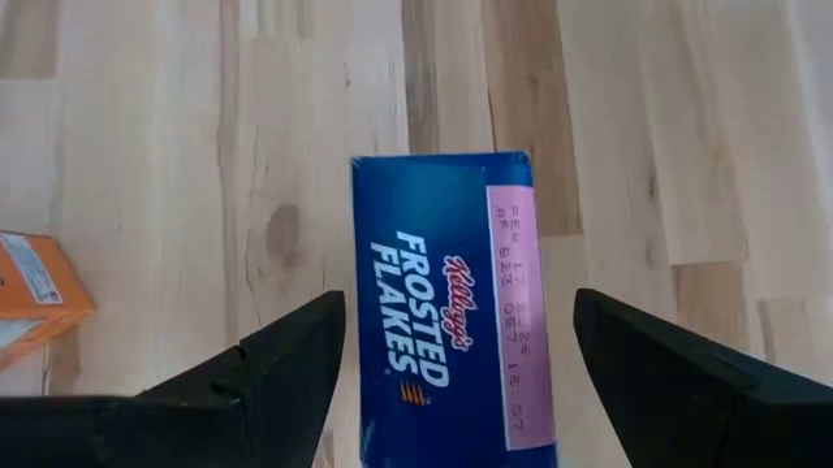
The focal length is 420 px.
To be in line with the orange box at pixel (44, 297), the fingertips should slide 6.8 inches left.
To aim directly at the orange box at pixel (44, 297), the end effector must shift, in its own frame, down.
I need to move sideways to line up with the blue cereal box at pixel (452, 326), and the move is 0.2 inches left.
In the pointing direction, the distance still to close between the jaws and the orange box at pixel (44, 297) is 2.4 inches.
